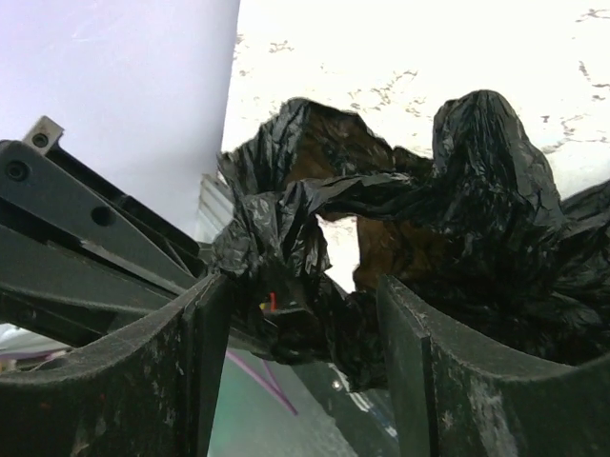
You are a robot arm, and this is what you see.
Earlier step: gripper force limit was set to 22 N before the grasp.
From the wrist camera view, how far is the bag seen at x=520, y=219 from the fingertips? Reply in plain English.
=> Distance from the claw tips to the bag seen at x=520, y=219 is estimated at 9.4 cm.
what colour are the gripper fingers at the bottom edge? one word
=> black
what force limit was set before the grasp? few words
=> 22 N
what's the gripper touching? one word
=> bag
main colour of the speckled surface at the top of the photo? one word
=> white
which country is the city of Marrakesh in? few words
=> Morocco
